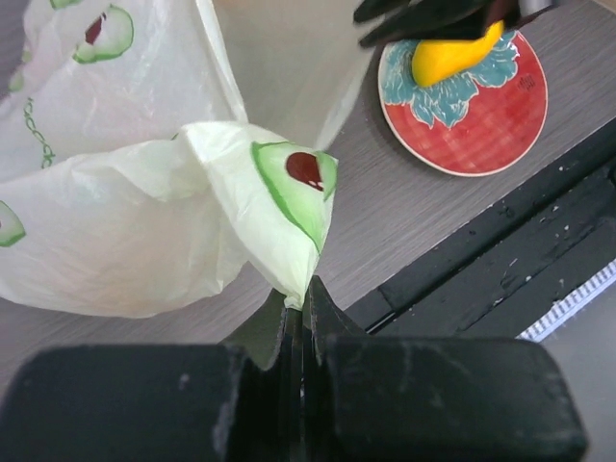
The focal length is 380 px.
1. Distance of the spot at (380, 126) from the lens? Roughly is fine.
0.46 m
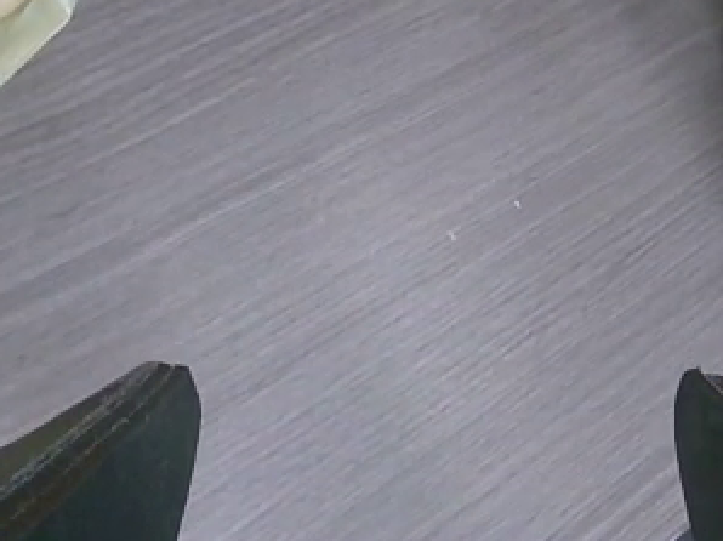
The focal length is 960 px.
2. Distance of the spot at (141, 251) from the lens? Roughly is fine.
0.34 m
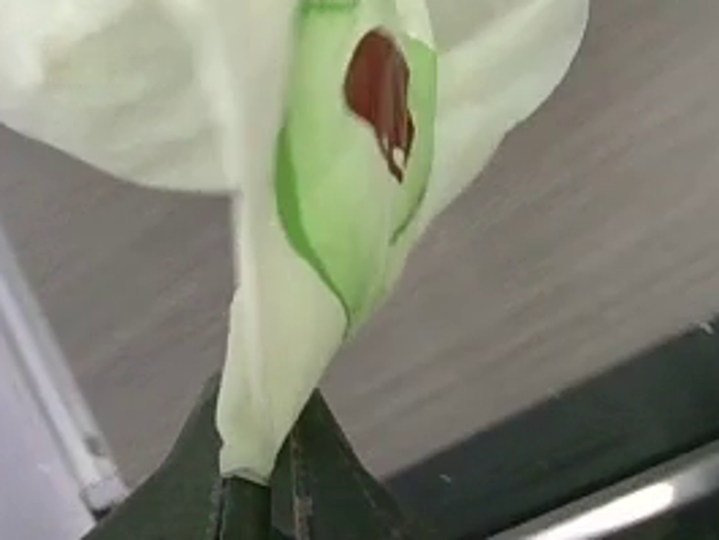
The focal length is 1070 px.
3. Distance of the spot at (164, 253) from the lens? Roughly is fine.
0.43 m
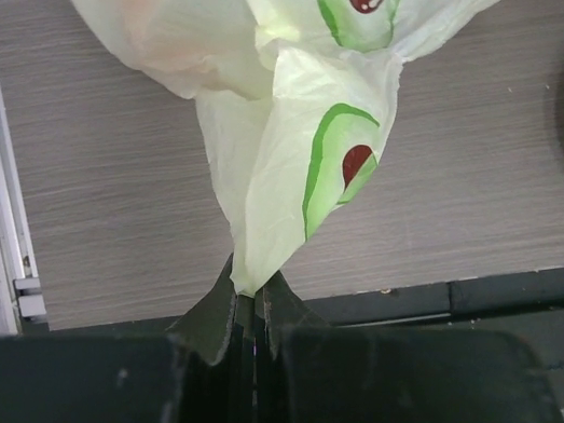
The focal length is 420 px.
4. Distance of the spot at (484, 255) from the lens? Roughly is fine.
0.41 m
